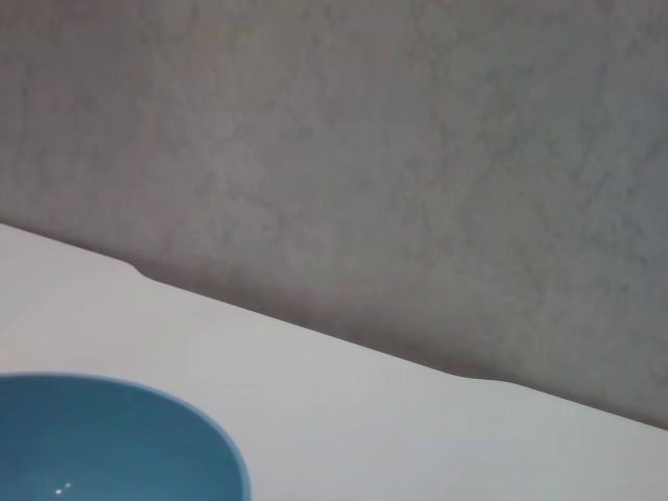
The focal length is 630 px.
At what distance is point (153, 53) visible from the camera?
0.642m

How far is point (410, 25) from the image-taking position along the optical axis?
0.549m

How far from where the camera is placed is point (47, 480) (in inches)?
12.51

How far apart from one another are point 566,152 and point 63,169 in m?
0.534

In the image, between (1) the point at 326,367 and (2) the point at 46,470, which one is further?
(1) the point at 326,367

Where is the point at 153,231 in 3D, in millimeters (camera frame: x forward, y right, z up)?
(694, -205, 23)

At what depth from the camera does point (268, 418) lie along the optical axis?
43.6cm

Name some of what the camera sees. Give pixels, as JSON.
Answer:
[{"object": "bowl", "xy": [115, 443]}]

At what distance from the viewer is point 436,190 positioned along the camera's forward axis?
57.5 centimetres

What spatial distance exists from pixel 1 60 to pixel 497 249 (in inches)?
22.73

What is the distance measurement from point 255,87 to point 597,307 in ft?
1.225

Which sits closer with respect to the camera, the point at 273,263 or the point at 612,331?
the point at 612,331

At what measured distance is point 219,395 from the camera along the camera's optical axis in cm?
45.5

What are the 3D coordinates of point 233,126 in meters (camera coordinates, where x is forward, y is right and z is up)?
(0.631, -0.107, 0.125)

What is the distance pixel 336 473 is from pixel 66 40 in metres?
0.542

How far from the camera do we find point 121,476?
0.321 meters

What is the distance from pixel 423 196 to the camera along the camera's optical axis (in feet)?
1.905

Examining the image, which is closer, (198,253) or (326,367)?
(326,367)
